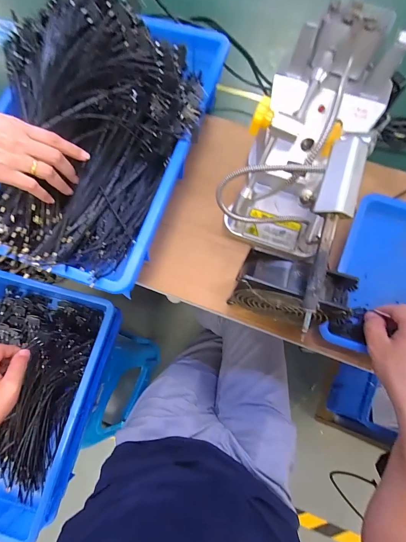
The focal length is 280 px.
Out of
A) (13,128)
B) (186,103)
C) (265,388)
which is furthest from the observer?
(265,388)

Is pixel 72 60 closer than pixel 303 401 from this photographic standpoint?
Yes

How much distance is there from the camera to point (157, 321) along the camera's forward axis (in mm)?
1146

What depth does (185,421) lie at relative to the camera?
48.1 cm

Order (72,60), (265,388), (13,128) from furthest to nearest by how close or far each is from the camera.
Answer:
1. (265,388)
2. (72,60)
3. (13,128)

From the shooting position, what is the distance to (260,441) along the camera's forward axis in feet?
1.496

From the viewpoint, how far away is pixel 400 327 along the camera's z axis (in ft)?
1.080

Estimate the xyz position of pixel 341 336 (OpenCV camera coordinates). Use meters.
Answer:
(0.183, 0.089, 0.375)

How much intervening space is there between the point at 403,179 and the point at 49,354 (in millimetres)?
673

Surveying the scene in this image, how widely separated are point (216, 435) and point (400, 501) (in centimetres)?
27.1

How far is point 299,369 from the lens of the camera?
105.0 cm

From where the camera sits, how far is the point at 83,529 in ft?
1.101

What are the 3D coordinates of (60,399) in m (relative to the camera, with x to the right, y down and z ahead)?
(-0.297, 0.267, 0.537)

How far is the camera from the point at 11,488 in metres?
0.475

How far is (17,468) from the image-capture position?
1.582 ft

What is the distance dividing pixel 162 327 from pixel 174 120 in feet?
2.880

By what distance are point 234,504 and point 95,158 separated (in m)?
0.502

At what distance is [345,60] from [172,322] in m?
0.961

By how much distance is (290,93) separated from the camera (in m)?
0.398

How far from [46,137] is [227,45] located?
0.314 meters

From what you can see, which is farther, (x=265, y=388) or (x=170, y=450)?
(x=265, y=388)

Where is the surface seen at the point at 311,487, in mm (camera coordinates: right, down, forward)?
(390, 783, 957)

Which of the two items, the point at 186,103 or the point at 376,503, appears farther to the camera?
the point at 186,103
